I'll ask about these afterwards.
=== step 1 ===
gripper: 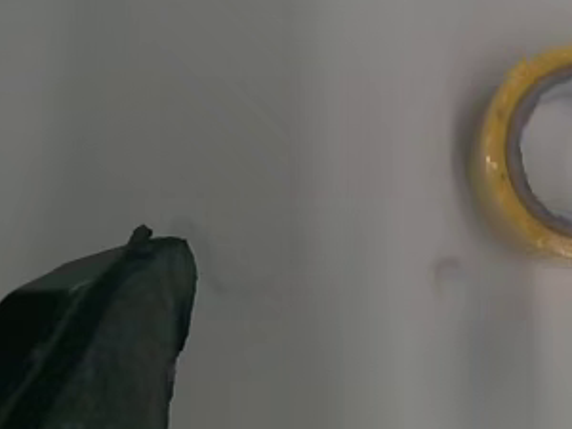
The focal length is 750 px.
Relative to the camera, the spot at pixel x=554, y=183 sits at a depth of 14.6 cm.
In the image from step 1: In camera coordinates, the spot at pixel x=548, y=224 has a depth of 13.4 cm.
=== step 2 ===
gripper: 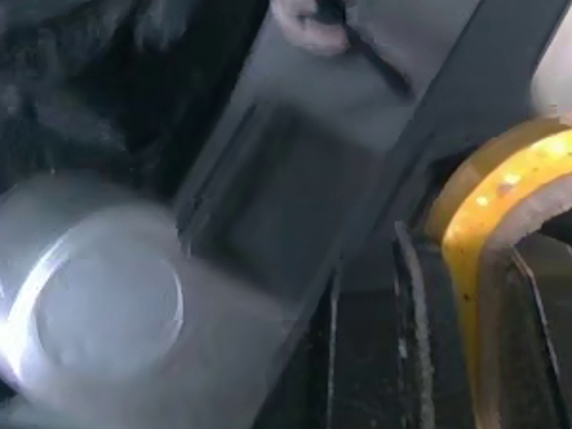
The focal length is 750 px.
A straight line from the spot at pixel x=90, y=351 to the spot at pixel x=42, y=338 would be 1.8 cm long.
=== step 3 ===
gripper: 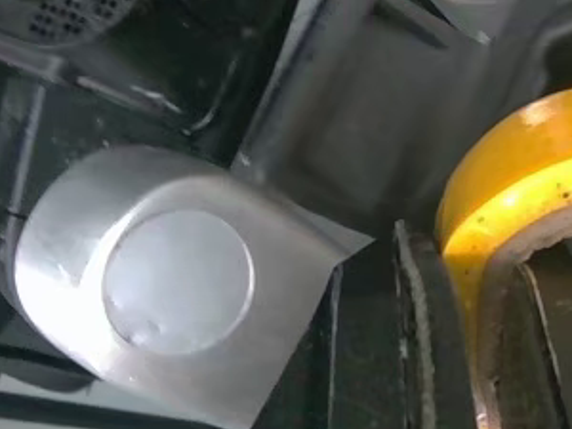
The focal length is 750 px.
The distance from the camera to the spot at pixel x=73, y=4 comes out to 22.3 cm.
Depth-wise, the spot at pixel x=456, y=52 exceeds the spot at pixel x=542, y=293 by 2.5 cm.
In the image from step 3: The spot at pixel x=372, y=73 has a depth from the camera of 9.8 cm.
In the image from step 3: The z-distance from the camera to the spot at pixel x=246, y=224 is 27.9 cm.
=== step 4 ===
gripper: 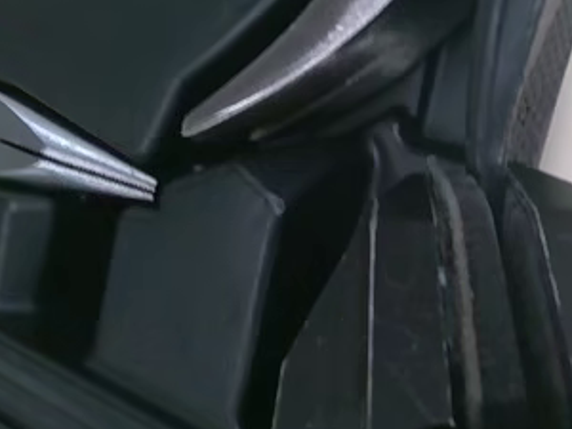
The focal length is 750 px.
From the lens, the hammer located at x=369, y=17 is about 9.4 cm away.
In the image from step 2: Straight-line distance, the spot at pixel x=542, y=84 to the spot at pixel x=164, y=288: 19.6 cm.
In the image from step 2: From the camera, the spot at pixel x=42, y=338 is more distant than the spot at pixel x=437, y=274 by 21.0 cm.
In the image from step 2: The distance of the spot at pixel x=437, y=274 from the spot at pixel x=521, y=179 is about 1.7 cm.
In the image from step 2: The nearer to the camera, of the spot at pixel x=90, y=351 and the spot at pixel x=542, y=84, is the spot at pixel x=542, y=84.
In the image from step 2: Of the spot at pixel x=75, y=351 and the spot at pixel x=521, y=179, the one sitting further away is the spot at pixel x=75, y=351.
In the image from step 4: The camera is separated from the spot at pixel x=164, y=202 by 11.6 cm.
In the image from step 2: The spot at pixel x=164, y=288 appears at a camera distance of 30.6 cm.
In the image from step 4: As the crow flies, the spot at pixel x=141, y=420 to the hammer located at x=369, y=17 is 6.9 cm.
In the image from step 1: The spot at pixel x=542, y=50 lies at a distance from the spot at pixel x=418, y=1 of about 2.8 cm.
